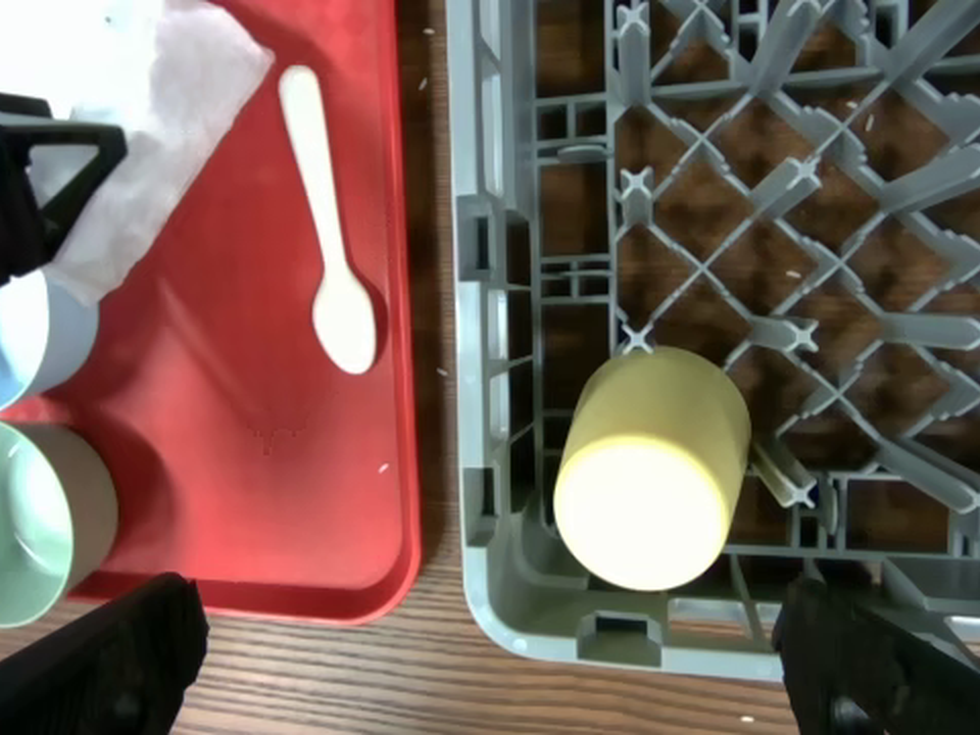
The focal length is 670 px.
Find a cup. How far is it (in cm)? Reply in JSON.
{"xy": [13, 513], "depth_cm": 41.4}
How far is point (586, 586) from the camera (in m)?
0.273
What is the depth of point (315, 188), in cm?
34.0
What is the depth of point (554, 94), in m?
0.313
